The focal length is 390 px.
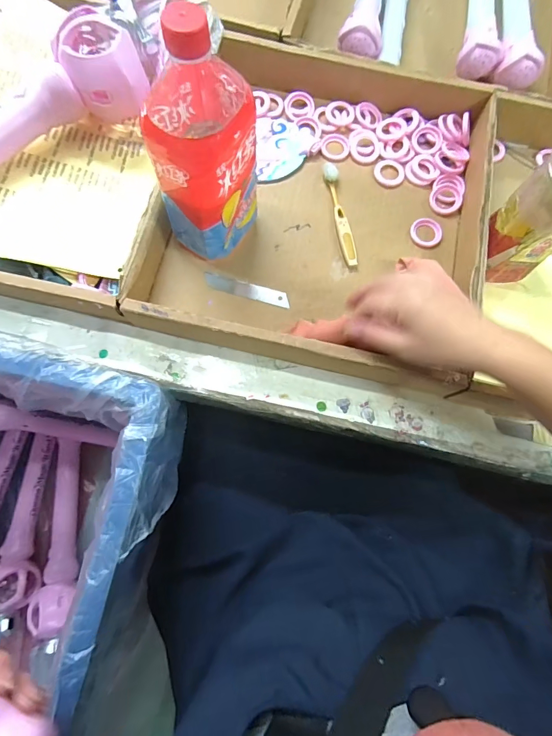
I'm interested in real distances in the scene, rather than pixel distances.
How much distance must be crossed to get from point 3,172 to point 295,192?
31.2 centimetres

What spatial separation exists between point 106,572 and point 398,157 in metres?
0.558

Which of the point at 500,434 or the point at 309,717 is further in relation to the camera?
the point at 500,434

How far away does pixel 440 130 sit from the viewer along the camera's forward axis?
487 millimetres

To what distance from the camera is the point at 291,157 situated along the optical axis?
0.480 m

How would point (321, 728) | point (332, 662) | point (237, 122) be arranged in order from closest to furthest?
point (321, 728)
point (332, 662)
point (237, 122)

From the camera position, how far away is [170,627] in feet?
1.534

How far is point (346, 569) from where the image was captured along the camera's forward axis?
0.383 m

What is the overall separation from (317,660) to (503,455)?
0.281 meters

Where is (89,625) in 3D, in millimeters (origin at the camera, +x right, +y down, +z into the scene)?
(-162, 223, 336)

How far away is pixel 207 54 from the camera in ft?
0.869

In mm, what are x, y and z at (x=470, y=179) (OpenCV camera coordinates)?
(234, -227, 468)

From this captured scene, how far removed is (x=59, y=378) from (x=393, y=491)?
39.7 cm

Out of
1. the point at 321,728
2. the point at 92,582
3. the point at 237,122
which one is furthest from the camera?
the point at 92,582

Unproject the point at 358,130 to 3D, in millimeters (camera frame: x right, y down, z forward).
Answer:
(104, -300, 491)

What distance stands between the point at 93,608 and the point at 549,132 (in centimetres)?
72.1

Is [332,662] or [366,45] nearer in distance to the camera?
[332,662]

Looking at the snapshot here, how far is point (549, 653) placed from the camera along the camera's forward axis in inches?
7.96

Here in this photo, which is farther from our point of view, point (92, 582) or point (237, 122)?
point (92, 582)

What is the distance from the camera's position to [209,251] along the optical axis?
414 mm

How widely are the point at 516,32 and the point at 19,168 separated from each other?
0.623 meters

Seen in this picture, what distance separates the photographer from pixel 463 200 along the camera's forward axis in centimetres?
46.9

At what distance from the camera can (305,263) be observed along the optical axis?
1.463 feet
